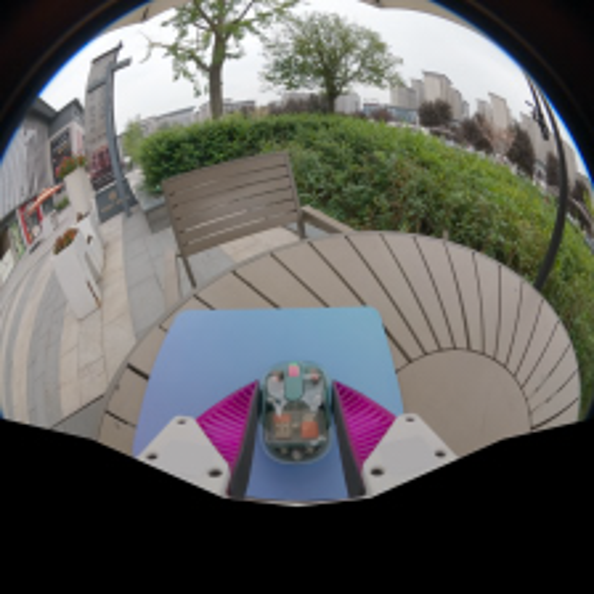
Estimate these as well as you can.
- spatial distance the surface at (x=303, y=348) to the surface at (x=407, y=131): 315.5 cm.
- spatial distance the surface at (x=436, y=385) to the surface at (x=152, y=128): 554.6 cm.
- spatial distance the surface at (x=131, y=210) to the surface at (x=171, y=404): 480.3 cm.
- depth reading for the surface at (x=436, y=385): 20.1 cm.
